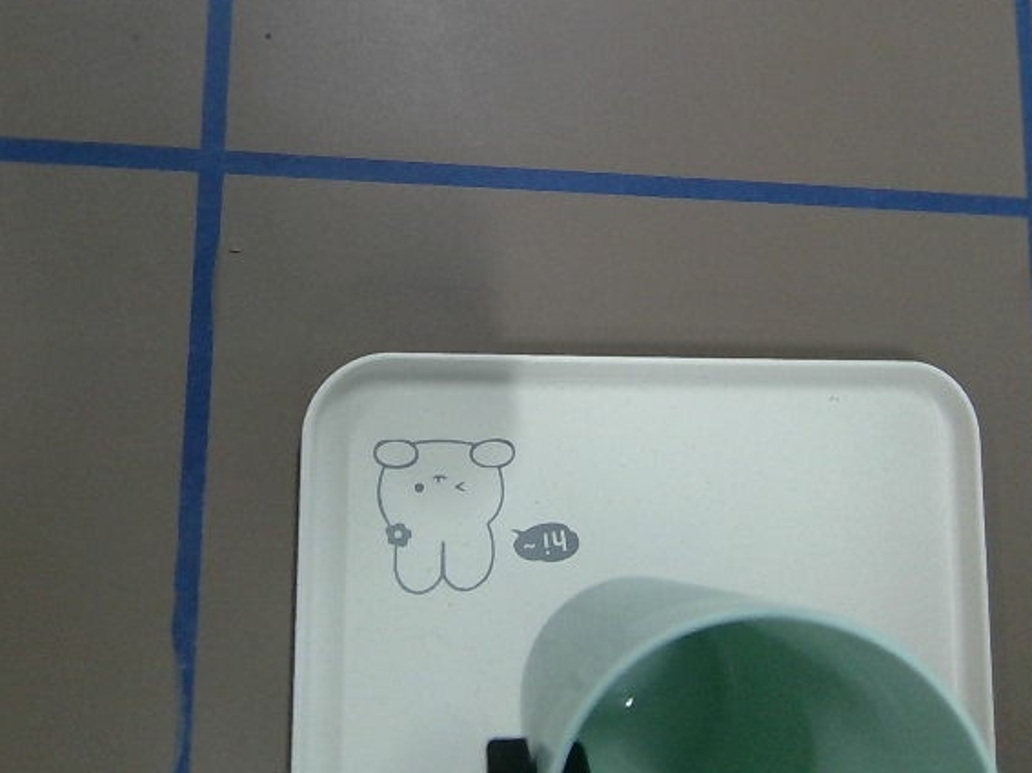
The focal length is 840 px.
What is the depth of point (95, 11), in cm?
34.0
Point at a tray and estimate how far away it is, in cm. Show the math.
Position in the image: (754, 448)
Edges: (299, 563), (983, 563)
Span in pixels = 983 − 299 = 684 px
Physical span ≈ 29.8 cm
Depth = focal length × physical span ÷ span in pixels = 840 × 29.8 ÷ 684 = 36.6 cm
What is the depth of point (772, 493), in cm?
36.0
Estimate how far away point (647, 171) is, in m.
0.370
